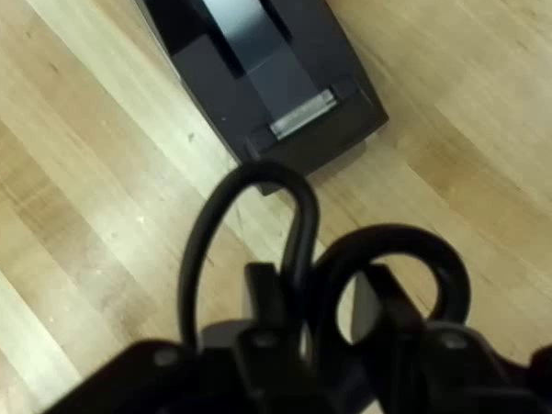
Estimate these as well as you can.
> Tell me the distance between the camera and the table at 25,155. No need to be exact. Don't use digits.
thirty-five centimetres
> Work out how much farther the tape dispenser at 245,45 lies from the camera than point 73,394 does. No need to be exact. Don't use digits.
seventeen centimetres
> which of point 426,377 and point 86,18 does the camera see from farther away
point 86,18
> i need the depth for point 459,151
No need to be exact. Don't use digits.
thirty-one centimetres
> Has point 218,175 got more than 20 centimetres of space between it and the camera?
yes
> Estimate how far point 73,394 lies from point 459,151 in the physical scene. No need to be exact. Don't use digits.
twenty-four centimetres
